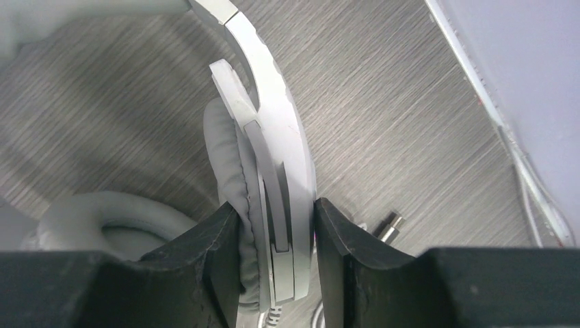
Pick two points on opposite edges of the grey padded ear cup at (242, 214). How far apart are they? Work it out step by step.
True size ≈ 9.8 cm
Edge pixels: (219, 99), (262, 311)
Apparent size = √((262 − 219)² + (311 − 99)²) = 216 px
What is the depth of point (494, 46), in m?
0.239
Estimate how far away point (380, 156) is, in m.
0.258
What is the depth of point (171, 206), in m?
0.227
